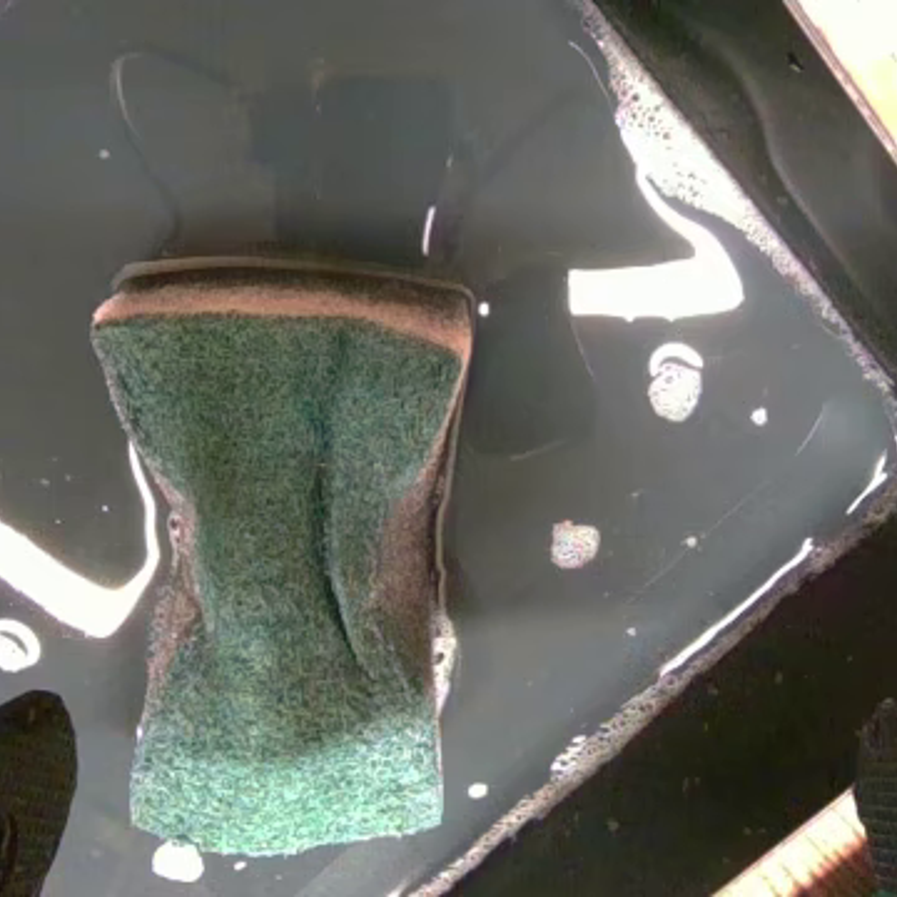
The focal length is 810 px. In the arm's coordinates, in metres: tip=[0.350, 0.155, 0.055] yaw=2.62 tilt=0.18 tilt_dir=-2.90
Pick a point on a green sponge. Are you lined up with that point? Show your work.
Green sponge: at (292, 549)
Spot straight below the gripper: (431, 582)
Gap right in the picture ≈ -0.021 m
Gap up in the picture ≈ 0.011 m
Picture right, in the arm's axes = (cos(yaw), sin(yaw)) = (cos(2.62), sin(2.62)) = (-0.867, 0.498)
Picture up, in the arm's axes = (-sin(yaw), cos(yaw)) = (-0.498, -0.867)
Move = gap right × picture right + gap up × picture up = -0.021 × (-0.867, 0.498) + 0.011 × (-0.498, -0.867) = (0.013, -0.020) m
Goal = tip + move = (0.350, 0.155) + (0.013, -0.020) = (0.363, 0.135) m
Length of the move = √(0.013² + (-0.020)²) = 0.024 m
Lined up (within 0.02 m)? 0.024 ≥ 0.02, so no
